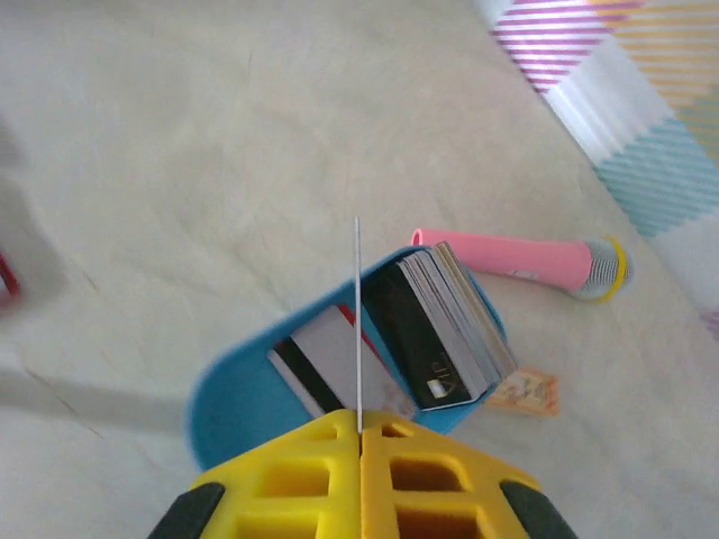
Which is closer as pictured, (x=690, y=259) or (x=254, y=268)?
(x=254, y=268)

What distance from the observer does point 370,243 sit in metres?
0.32

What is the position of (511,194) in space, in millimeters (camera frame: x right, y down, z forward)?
(136, -66, 380)

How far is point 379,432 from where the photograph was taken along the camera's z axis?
0.262ft

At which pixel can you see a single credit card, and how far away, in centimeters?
[336,352], 27.4 centimeters

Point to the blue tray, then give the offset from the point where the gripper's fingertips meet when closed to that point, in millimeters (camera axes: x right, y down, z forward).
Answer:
[225, 387], offset (-73, 29, 150)

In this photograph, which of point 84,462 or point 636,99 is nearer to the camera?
point 84,462

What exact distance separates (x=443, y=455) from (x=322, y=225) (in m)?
0.25

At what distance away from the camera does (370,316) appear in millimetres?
288

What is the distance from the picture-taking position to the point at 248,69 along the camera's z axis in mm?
331

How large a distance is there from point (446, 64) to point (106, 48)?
0.28 meters

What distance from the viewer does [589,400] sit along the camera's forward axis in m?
0.34

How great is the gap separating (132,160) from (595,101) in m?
0.40

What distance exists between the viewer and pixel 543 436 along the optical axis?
311 mm

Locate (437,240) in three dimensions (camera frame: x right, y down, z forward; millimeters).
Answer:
(60, -22, 317)

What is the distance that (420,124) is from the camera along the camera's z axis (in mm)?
371

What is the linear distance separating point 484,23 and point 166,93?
329 mm

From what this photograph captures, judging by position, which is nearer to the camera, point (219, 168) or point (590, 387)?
point (219, 168)

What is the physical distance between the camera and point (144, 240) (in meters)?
0.26
